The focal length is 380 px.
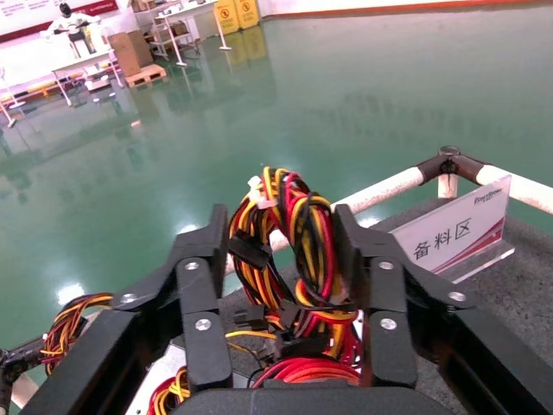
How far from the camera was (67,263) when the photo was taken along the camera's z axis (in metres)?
2.450

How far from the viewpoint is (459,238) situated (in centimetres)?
47.7

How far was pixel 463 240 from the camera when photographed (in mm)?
483

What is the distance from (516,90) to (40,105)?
8121 mm

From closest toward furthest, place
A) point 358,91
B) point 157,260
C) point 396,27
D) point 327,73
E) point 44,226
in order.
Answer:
point 157,260 → point 44,226 → point 358,91 → point 327,73 → point 396,27

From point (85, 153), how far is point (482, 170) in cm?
463.9

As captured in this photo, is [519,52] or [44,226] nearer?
[44,226]

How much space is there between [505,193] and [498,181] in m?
0.026

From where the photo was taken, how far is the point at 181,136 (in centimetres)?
423.2

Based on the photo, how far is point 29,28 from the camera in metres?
7.203

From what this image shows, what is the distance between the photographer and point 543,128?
9.481ft

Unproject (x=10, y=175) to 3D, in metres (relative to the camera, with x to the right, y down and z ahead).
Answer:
(-3.110, -0.370, 4.214)

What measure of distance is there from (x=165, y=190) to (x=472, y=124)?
2.595 metres

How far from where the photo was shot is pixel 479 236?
0.492m

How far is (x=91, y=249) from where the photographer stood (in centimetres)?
255.6

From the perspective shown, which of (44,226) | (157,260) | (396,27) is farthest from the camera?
(396,27)

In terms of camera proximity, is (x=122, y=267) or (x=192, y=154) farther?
(x=192, y=154)

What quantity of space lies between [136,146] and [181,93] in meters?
2.014

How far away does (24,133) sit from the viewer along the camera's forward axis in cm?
582.9

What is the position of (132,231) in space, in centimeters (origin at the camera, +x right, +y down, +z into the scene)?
(-104.7, 17.3, 267.8)

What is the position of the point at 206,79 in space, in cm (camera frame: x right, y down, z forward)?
(-122.1, -220.7, 643.9)

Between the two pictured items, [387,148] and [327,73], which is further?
[327,73]

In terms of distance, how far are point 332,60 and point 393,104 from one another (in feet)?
7.750
